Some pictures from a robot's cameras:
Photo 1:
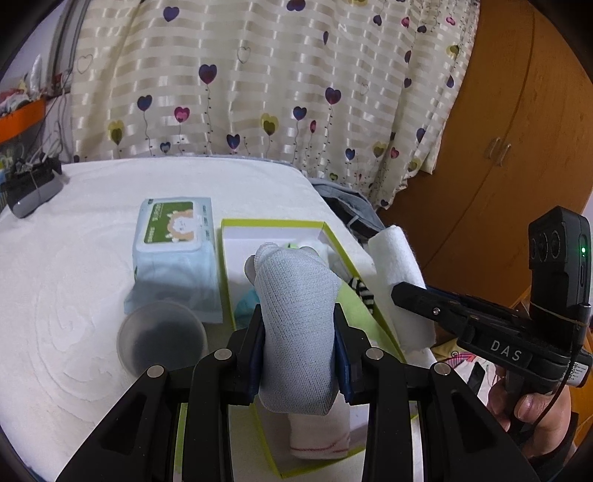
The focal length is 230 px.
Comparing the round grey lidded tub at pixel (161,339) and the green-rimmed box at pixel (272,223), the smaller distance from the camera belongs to the round grey lidded tub.
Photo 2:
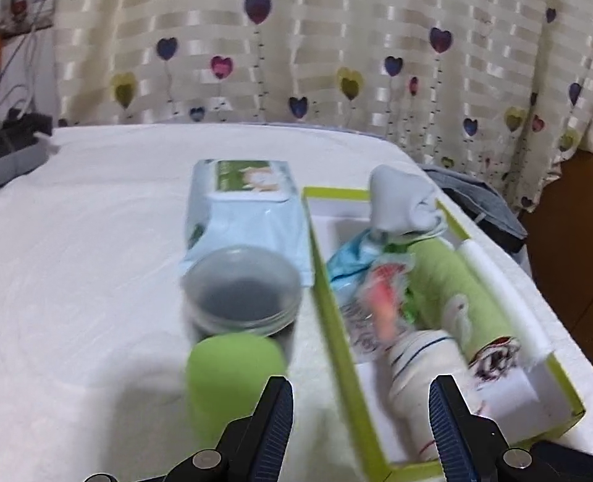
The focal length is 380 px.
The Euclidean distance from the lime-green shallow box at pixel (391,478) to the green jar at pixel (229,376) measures 3.8 in.
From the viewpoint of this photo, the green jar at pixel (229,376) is 6.4 in away.
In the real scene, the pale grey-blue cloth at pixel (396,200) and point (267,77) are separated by 23.8 in, point to point.
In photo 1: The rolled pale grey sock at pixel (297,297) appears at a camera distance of 3.5 in.
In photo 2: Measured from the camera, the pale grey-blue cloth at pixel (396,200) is 10.1 in away.
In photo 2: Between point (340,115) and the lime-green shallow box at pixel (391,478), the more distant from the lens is point (340,115).
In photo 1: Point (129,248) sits 9.3 in from the camera.
